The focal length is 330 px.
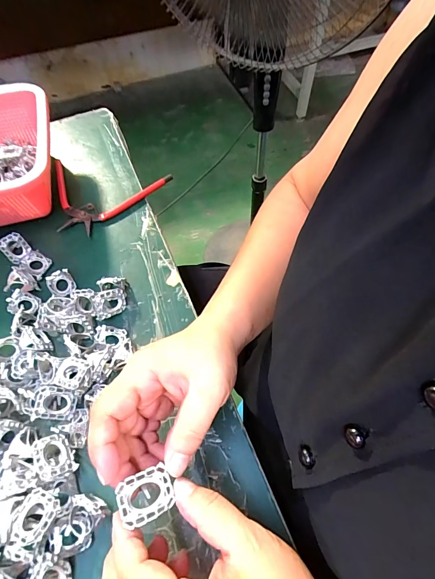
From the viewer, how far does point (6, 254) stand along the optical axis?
0.366 m

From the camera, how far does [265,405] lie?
29.4 centimetres

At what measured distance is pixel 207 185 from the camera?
1.457 m

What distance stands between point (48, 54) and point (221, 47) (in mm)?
1378

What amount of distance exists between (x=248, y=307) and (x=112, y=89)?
76.95 inches

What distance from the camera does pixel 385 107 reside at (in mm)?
178

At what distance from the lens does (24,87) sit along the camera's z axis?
1.330 ft

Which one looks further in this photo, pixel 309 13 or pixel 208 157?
pixel 208 157

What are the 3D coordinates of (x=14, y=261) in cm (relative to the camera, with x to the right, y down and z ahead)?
(-22.9, -3.2, 36.9)

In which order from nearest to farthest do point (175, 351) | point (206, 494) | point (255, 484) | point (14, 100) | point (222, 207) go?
point (206, 494) < point (175, 351) < point (255, 484) < point (14, 100) < point (222, 207)

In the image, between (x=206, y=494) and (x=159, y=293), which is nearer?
(x=206, y=494)

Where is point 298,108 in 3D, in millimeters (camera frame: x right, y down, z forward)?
(440, -980, 1767)

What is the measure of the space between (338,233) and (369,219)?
0.021 metres

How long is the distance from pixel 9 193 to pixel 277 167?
1.413 m

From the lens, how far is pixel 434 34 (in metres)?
0.158

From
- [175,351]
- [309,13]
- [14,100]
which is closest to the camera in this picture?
[175,351]

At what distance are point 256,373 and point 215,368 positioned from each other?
4.14 inches

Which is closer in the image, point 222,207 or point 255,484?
point 255,484

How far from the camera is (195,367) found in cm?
21.5

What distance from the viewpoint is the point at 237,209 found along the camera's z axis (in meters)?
1.440

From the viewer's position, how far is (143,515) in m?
0.185

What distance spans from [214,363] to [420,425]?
0.122 meters

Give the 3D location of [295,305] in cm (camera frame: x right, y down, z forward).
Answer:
(5.1, 1.1, 21.4)
